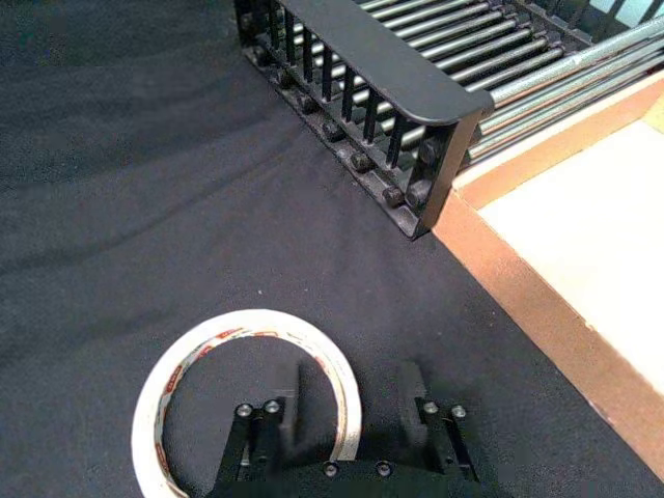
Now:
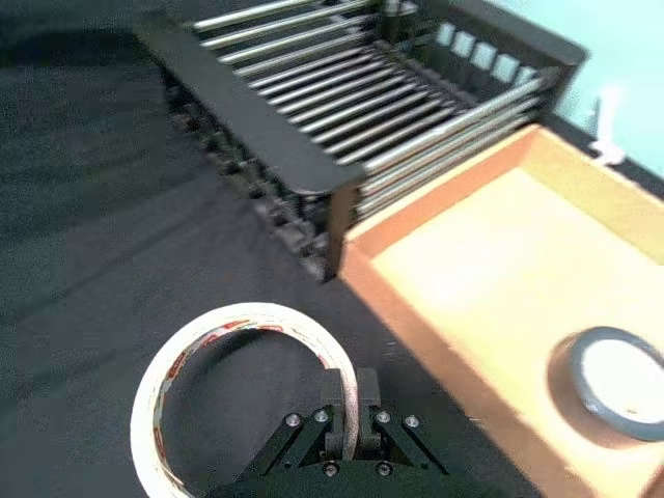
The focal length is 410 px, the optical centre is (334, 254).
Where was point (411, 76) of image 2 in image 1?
[511, 12]
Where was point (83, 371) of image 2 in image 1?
[149, 319]
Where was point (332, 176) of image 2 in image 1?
[457, 103]
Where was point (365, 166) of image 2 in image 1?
[491, 96]
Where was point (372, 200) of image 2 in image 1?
[485, 143]
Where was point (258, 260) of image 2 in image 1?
[339, 210]
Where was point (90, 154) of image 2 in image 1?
[154, 86]
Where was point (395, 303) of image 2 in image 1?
[508, 266]
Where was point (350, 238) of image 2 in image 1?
[459, 184]
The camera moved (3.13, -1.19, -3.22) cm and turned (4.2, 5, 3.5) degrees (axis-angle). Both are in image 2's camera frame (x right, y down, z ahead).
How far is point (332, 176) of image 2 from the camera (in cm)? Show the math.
Match in image 1: (457, 103)
Lens distortion: small
With the camera's turn undone = (457, 103) rotated by (-4.2, -5, -3.5) degrees = (408, 133)
Disparity in x = 408 - 332 = 76 px
Pixels from centre = 408 - 334 = 74 px
Depth = (focal length * move right - pixels from centre * move ahead) / disparity = (410 * 3.13 - 74 * (-3.22)) / 76 = (1283.3 - (-238.28)) / 76 = 1521.58 / 76 = 20.0 cm
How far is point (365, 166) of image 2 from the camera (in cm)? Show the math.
Match in image 1: (491, 96)
Lens distortion: small
With the camera's turn undone = (491, 96) rotated by (-4.2, -5, -3.5) degrees = (439, 126)
Disparity in x = 439 - 365 = 74 px
Pixels from centre = 439 - 334 = 105 px
Depth = (focal length * move right - pixels from centre * move ahead) / disparity = (410 * 3.13 - 105 * (-3.22)) / 74 = (1283.3 - (-338.1)) / 74 = 1621.4 / 74 = 21.9 cm
